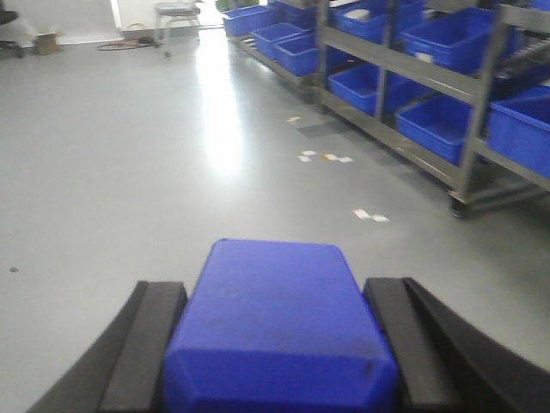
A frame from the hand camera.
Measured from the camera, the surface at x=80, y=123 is 2786 mm away.
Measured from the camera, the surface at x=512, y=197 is 1947 mm away.
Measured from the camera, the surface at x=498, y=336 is 1334 mm away.
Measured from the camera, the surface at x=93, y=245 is 1736 mm away.
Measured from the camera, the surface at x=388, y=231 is 1794 mm away.
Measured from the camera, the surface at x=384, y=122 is 2285 mm away.
